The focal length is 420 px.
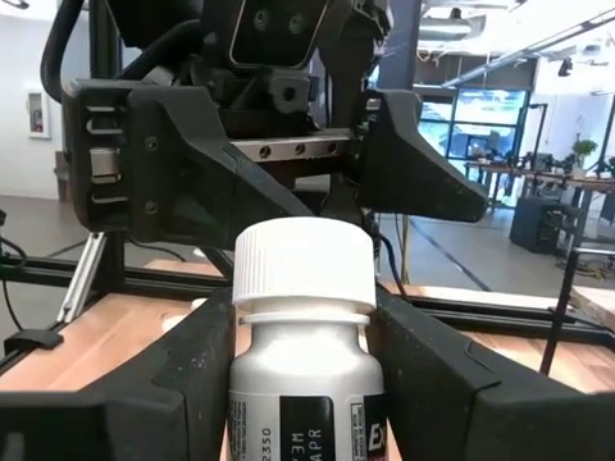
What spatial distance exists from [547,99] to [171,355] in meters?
5.705

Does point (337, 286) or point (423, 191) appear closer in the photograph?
point (337, 286)

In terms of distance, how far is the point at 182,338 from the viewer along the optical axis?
0.240ft

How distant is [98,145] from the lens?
0.144 m

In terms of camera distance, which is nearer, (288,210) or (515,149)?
(288,210)

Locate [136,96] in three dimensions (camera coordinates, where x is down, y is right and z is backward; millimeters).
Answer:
(-45, -57, -133)

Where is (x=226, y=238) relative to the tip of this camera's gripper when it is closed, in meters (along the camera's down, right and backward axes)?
(-0.016, -0.028, -0.034)

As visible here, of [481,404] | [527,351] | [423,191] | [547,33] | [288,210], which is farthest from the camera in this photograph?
[547,33]

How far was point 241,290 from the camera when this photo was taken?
8.7 cm

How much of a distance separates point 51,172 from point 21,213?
63.6cm

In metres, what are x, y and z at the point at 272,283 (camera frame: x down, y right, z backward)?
(0.011, -0.007, -0.084)

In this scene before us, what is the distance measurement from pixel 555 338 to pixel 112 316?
50.7cm

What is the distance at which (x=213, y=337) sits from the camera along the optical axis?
76 millimetres

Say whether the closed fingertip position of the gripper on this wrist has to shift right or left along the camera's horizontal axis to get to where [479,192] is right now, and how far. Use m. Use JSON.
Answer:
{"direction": "right", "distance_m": 0.068}

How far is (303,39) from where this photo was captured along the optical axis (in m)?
0.198

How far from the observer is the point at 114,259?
0.606 metres

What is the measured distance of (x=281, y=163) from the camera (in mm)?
204

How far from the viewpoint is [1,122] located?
4035 mm

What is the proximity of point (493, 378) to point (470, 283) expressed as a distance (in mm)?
3630

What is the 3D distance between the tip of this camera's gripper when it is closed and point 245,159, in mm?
55

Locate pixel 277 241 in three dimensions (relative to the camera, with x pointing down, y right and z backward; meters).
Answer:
(0.002, -0.006, -0.087)

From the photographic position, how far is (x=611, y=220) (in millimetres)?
4190

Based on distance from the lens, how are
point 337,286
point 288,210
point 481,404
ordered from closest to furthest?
point 481,404 < point 337,286 < point 288,210

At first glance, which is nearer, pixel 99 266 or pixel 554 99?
pixel 99 266

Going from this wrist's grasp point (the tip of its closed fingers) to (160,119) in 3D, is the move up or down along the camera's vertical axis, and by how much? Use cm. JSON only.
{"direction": "up", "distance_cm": 5.7}

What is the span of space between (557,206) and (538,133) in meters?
0.983

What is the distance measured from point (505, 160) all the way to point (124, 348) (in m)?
5.273
